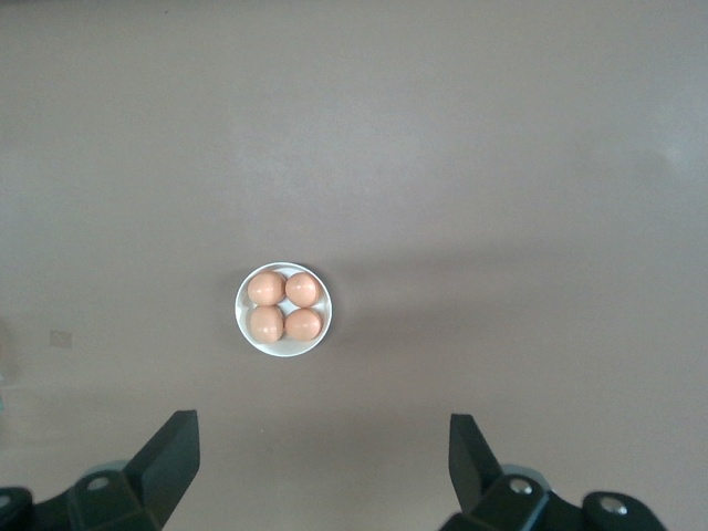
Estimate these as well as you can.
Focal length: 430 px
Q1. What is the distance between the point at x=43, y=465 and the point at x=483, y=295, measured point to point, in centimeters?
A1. 66.8 centimeters

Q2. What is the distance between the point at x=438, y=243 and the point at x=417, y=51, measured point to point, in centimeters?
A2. 24.1 centimeters

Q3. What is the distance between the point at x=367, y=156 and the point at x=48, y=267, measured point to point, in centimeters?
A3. 45.1 centimeters

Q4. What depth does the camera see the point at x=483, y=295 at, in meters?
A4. 0.570 meters

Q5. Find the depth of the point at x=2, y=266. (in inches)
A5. 22.4 inches

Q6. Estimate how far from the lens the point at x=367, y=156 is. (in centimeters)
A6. 54.5 centimeters

